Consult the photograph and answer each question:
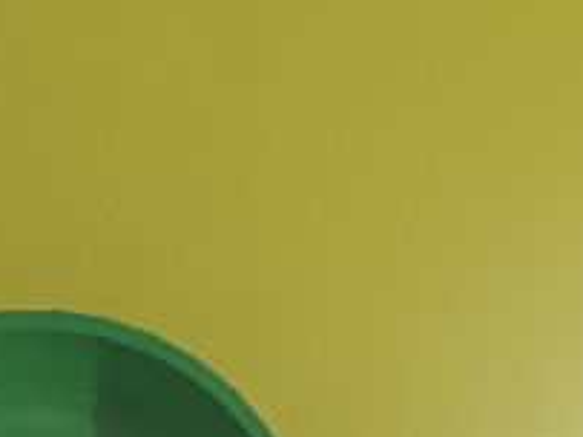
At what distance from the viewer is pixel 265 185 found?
226 mm

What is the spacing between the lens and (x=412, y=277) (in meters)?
0.232

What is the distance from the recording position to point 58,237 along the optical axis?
214 millimetres

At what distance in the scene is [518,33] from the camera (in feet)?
0.802
